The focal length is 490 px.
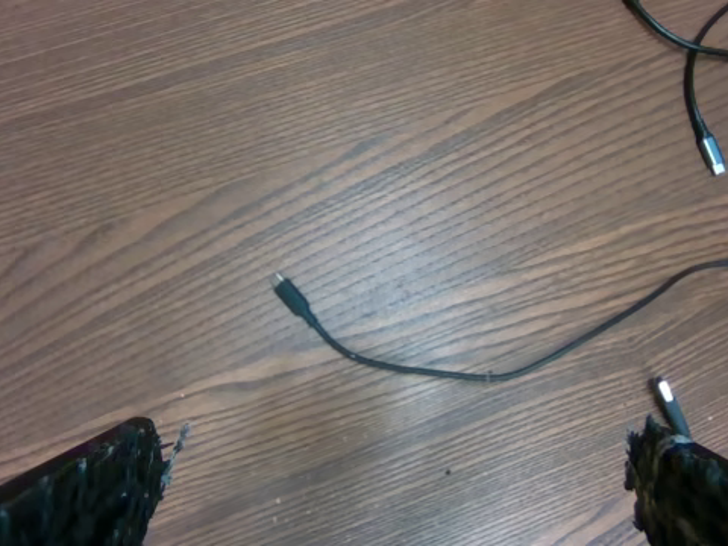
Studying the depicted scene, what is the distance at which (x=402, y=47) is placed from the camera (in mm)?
362

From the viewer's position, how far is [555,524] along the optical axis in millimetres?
300

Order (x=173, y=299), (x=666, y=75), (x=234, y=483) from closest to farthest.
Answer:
1. (x=234, y=483)
2. (x=173, y=299)
3. (x=666, y=75)

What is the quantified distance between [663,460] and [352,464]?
249mm

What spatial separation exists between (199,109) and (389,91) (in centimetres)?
13.4

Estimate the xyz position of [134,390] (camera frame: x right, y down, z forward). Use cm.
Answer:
(-14.2, 7.3, 31.8)

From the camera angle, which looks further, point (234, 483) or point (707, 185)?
point (707, 185)

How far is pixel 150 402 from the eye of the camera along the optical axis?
31.6cm

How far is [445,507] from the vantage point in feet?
0.99

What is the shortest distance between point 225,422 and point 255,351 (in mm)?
47

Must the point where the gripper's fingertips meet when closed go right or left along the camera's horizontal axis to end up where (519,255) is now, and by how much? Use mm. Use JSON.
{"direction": "right", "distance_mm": 100}

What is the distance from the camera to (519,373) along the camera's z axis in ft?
1.04

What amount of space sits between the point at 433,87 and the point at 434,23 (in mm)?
53

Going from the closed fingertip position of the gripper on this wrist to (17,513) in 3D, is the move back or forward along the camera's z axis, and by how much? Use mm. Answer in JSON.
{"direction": "back", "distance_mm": 29}

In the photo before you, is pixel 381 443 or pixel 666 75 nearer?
pixel 381 443

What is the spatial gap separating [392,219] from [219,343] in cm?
13.9

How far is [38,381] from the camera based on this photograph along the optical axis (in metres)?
0.32

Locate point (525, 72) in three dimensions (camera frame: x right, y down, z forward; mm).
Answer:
(121, -150, 359)

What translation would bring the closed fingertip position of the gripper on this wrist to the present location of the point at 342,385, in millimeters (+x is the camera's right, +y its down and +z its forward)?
(-21, 38, 222)

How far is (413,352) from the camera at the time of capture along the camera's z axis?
32.1 cm

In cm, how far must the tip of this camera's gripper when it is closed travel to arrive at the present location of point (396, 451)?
22.9

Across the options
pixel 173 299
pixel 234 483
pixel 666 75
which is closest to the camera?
pixel 234 483

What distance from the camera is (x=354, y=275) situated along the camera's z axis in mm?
331

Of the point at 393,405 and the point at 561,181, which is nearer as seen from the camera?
the point at 393,405

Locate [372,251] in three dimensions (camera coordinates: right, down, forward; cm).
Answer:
(0.6, -1.5, 33.3)

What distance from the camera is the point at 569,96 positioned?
35.5 centimetres

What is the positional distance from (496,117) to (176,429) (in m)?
0.30
